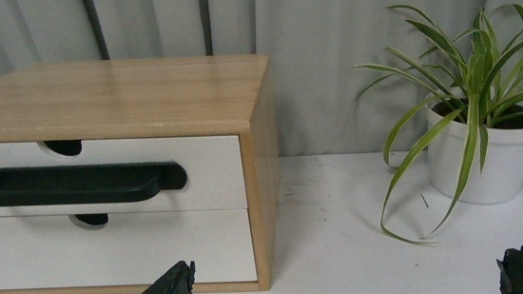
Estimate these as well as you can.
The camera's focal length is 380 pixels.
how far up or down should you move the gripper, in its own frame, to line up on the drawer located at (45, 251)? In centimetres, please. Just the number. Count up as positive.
-19.9
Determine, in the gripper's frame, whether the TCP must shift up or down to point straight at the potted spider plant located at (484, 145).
down
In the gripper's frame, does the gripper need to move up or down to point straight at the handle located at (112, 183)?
down
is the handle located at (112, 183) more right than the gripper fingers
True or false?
False.
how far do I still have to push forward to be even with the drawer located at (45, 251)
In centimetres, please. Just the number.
23.0
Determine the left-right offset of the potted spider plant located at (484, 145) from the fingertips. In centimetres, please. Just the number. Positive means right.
21.1
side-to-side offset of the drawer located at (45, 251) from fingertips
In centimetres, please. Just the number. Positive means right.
-28.0
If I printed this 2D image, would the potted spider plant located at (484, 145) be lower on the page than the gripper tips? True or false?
False.
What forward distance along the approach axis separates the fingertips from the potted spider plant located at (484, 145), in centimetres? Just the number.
33.5
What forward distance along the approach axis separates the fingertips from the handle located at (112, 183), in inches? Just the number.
8.2
